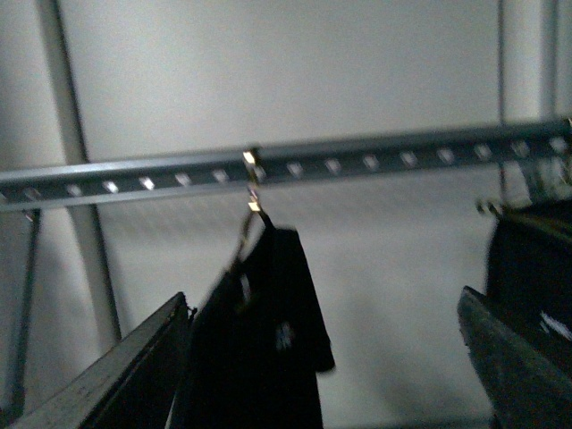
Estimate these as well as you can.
Measured from the camera, the closer of the spot at pixel (529, 63) and the rail at (357, 163) is the rail at (357, 163).
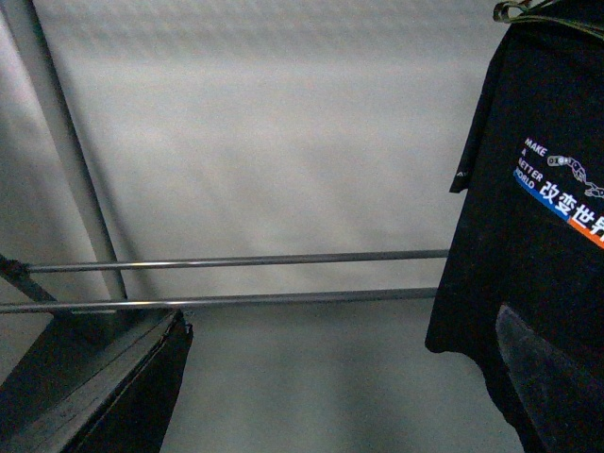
Measured from the camera, the closer of the spot at pixel (157, 362) and the black T-shirt at (528, 142) is the spot at pixel (157, 362).
